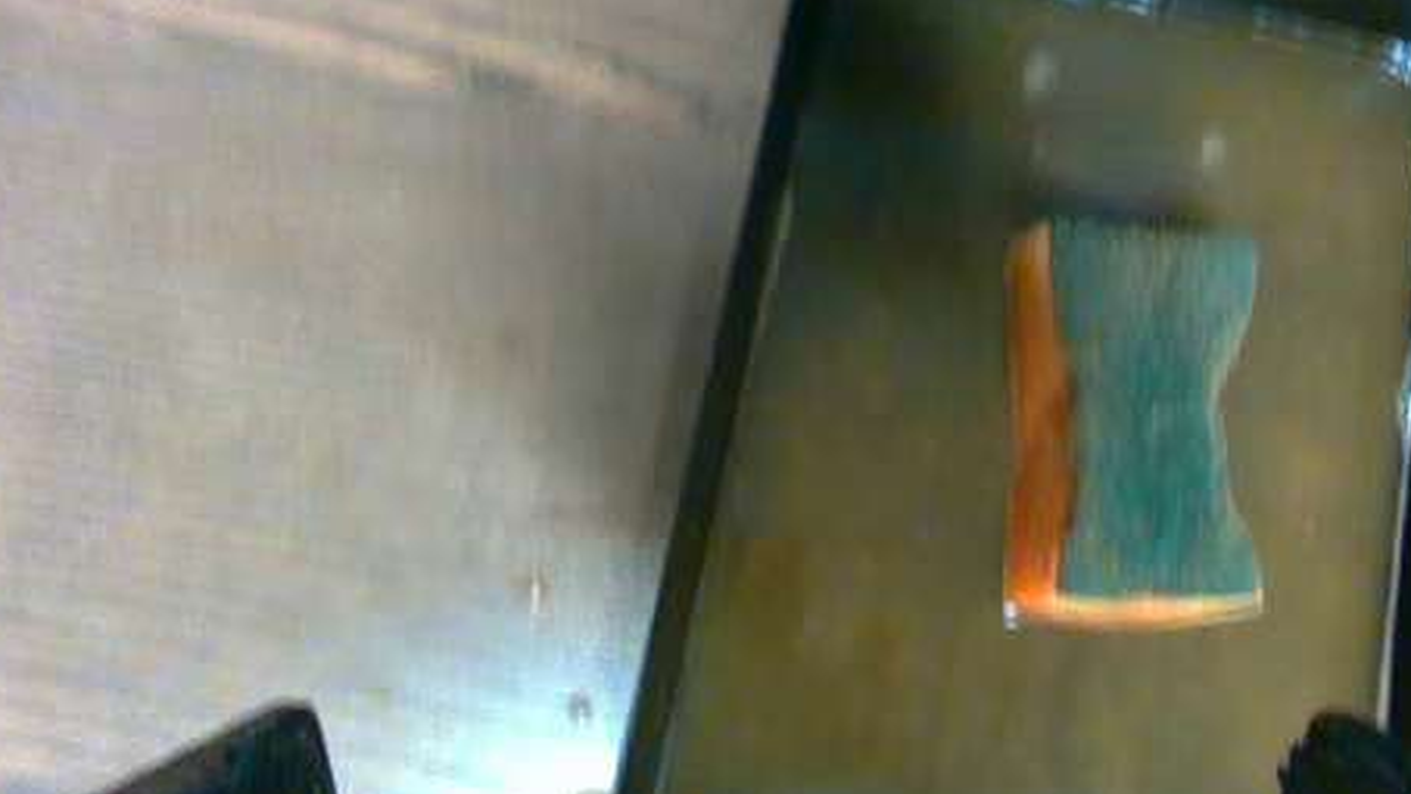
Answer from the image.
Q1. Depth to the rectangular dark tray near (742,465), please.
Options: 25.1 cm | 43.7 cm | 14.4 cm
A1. 25.1 cm

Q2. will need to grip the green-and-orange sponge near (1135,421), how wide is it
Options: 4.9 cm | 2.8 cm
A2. 4.9 cm

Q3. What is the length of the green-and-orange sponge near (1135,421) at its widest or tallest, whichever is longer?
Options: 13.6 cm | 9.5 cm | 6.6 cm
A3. 9.5 cm

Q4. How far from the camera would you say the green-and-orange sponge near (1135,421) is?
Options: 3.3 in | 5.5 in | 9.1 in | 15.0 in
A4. 9.1 in

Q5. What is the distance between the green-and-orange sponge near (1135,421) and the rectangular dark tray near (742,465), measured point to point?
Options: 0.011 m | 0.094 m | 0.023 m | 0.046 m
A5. 0.094 m

